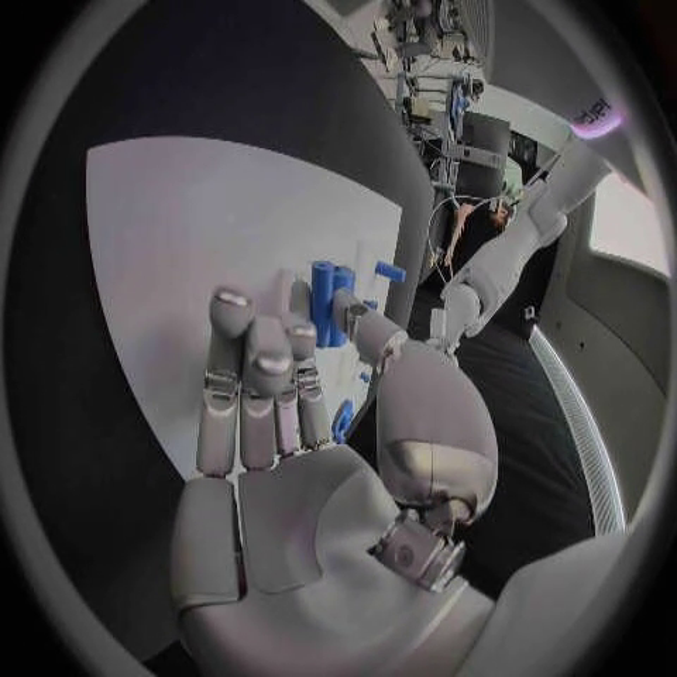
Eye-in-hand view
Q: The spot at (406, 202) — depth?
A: Maybe 13 inches.
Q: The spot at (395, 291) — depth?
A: Maybe 17 inches.
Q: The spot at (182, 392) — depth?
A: Maybe 4 inches.
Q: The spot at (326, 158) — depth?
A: Maybe 5 inches.
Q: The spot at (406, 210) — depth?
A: Maybe 13 inches.
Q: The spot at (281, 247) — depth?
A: Maybe 5 inches.
